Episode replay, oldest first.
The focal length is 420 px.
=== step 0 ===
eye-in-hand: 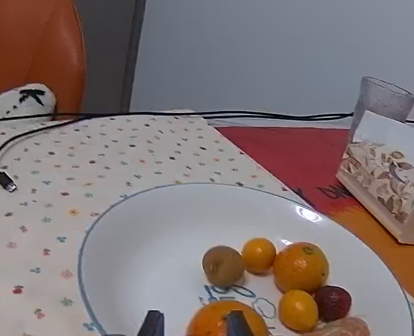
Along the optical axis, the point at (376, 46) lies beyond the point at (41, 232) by 569 mm.
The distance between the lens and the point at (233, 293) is 268 mm.
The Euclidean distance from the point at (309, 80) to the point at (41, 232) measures 881 mm.
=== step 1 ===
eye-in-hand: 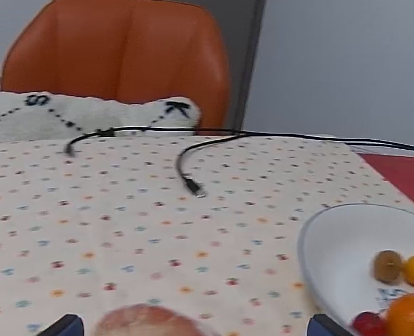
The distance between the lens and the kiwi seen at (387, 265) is 305 mm.
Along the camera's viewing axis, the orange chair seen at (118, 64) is 873 mm out.
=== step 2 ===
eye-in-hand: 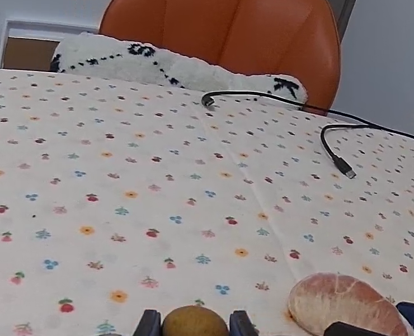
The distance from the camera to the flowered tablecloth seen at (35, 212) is 223 mm.
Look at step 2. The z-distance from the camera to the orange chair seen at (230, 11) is 833 mm.
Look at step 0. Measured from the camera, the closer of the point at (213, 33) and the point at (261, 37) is the point at (261, 37).
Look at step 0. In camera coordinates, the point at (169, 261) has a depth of 278 mm.
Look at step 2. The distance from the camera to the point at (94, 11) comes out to 1507 mm.
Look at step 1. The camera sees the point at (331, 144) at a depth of 614 mm.
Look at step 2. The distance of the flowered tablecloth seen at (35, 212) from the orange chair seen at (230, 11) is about 721 mm.
